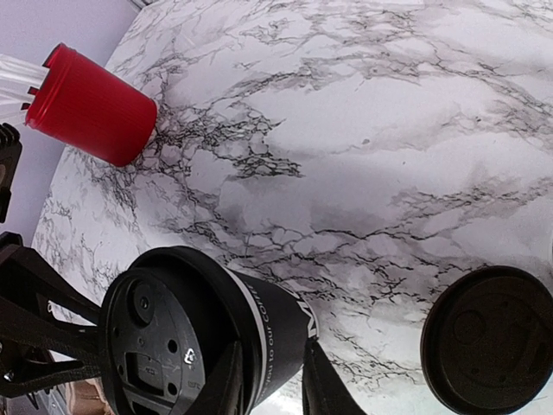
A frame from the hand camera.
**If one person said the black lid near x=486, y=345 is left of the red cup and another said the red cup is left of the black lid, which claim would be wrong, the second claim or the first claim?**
the first claim

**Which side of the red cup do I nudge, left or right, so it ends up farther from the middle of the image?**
right

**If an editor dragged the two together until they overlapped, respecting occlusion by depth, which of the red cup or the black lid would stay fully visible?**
the black lid

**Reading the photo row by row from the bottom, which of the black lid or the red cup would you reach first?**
the black lid

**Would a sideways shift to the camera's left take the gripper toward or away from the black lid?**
away from

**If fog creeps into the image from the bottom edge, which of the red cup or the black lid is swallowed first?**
the black lid

